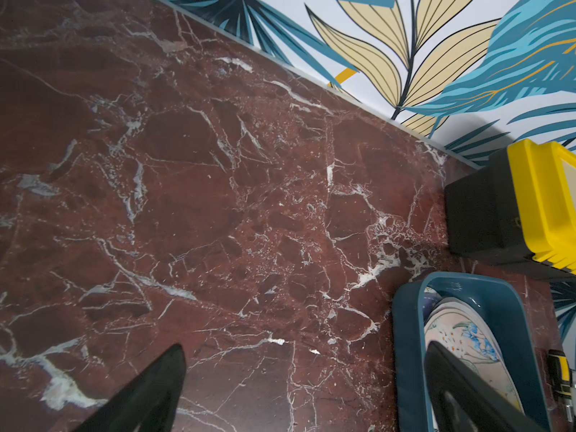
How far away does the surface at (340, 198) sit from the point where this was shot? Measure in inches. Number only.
15.4

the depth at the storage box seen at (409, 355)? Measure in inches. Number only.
12.2

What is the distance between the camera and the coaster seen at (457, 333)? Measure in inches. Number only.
14.3

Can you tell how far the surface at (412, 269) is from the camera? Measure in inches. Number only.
16.0

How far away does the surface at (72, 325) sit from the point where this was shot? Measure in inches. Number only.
9.4

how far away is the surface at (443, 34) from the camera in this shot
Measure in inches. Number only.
14.2

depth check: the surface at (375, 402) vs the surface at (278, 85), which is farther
surface at (278, 85)

